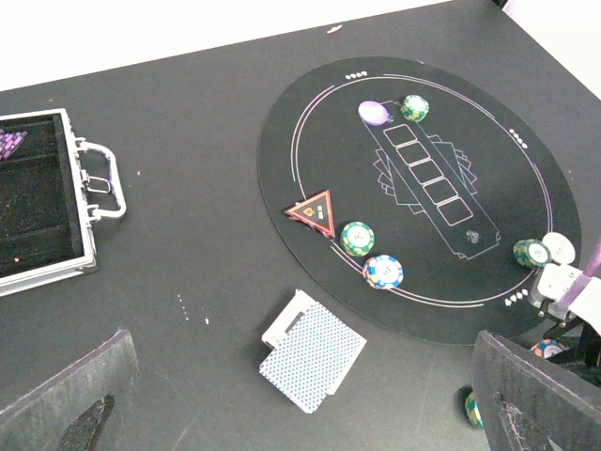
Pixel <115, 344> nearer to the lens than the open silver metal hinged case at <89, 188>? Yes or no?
yes

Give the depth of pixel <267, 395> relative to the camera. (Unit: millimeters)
roughly 364mm

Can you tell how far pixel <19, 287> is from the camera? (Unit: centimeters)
roughly 36.4cm

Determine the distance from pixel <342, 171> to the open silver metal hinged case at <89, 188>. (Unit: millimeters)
roughly 314mm

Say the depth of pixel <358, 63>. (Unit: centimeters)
roughly 62.1cm

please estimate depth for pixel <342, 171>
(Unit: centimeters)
roughly 50.7cm

